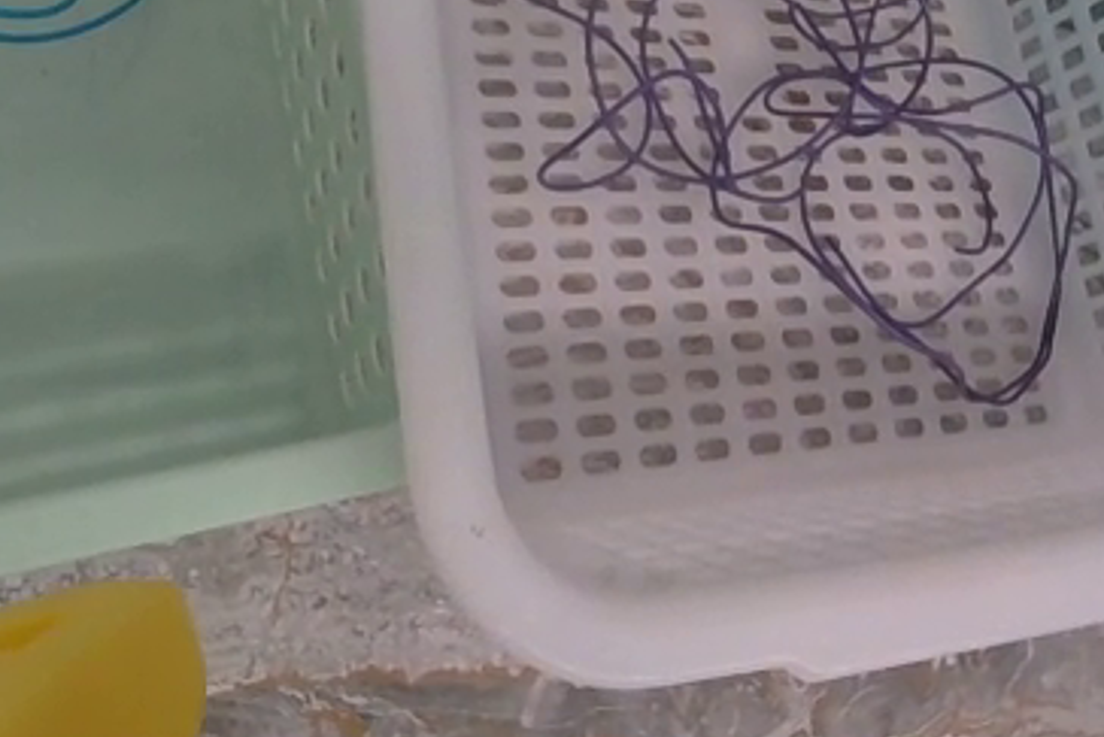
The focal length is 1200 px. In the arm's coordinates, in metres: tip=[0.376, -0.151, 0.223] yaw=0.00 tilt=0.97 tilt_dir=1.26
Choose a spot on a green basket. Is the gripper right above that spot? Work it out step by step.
Green basket: at (56, 504)
Going straight down, the gripper lands at: (349, 732)
Offset right in the picture ≈ -0.061 m
Offset up in the picture ≈ 0.028 m
Picture right, in the arm's axes = (cos(yaw), sin(yaw)) = (cos(0.00), sin(0.00)) = (1.000, 0.000)
Picture up, in the arm's axes = (-sin(yaw), cos(yaw)) = (0.000, 1.000)
Move = offset right × picture right + offset up × picture up = -0.061 × (1.000, 0.000) + 0.028 × (0.000, 1.000) = (-0.061, 0.028) m
Goal = tip + move = (0.376, -0.151) + (-0.061, 0.028) = (0.315, -0.123) m
Length of the move = √((-0.061)² + 0.028²) = 0.067 m
Lined up (within 0.02 m)? 0.067 ≥ 0.02, so no
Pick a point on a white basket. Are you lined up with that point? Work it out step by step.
White basket: at (935, 595)
Going straight down, the gripper lands at: (349, 732)
Offset right in the picture ≈ 0.086 m
Offset up in the picture ≈ 0.021 m
Picture right, in the arm's axes = (cos(yaw), sin(yaw)) = (cos(0.00), sin(0.00)) = (1.000, 0.000)
Picture up, in the arm's axes = (-sin(yaw), cos(yaw)) = (0.000, 1.000)
Move = offset right × picture right + offset up × picture up = 0.086 × (1.000, 0.000) + 0.021 × (0.000, 1.000) = (0.086, 0.021) m
Goal = tip + move = (0.376, -0.151) + (0.086, 0.021) = (0.462, -0.130) m
Length of the move = √(0.086² + 0.021²) = 0.089 m
Lined up (within 0.02 m)? 0.089 ≥ 0.02, so no
